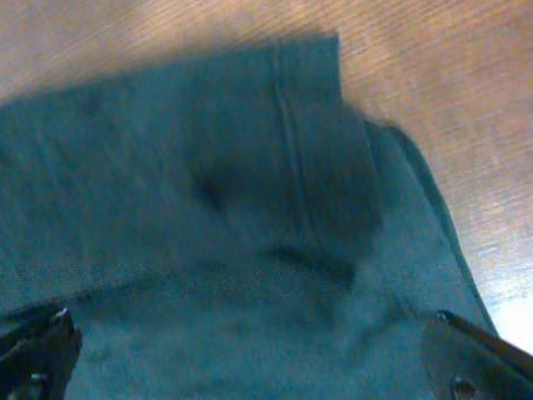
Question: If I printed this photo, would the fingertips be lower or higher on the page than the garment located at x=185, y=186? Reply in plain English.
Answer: The fingertips are lower in the photo.

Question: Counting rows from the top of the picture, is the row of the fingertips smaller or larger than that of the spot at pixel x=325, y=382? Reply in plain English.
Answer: The row number is smaller for the fingertips.

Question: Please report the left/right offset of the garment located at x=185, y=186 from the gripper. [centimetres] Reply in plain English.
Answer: The side offset from the fingertips to the garment located at x=185, y=186 works out to 2.5 centimetres left.

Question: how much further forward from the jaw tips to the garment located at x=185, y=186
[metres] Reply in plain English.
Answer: Depth-wise, along the approach, the garment located at x=185, y=186 lies in front of the fingers by 0.060 metres.

